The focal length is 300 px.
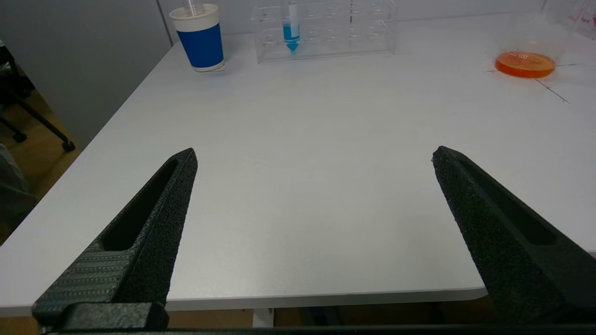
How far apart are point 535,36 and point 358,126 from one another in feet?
0.900

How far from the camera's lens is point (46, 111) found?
2127mm

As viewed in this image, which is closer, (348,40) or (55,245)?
(55,245)

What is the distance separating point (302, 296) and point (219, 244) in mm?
83

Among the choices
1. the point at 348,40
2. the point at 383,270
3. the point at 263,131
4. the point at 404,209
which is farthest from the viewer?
the point at 348,40

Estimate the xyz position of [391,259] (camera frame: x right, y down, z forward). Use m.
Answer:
(0.073, 0.072, 0.227)

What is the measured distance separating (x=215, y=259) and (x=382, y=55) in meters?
0.432

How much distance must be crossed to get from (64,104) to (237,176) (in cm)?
86.7

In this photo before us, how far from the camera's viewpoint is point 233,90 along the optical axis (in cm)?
45.5

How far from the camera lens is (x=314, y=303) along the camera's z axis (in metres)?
0.216

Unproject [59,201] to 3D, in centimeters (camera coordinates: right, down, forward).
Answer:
(-24.3, 3.8, 30.6)

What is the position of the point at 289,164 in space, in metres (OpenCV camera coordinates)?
(-0.006, -0.001, 0.318)

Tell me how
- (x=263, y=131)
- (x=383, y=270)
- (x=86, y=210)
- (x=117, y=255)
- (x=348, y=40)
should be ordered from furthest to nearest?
(x=348, y=40) → (x=263, y=131) → (x=86, y=210) → (x=383, y=270) → (x=117, y=255)

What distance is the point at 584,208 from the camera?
0.246 metres

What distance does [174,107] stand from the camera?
1.419 feet

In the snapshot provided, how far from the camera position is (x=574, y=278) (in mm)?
64

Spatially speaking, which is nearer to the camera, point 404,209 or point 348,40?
point 404,209

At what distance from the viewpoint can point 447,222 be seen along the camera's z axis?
248mm

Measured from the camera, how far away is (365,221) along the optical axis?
25.6 cm

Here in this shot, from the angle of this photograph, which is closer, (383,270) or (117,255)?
(117,255)

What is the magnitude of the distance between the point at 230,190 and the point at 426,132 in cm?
22.5

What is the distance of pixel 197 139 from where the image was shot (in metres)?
0.366

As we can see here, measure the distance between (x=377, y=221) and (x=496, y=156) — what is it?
0.152 metres
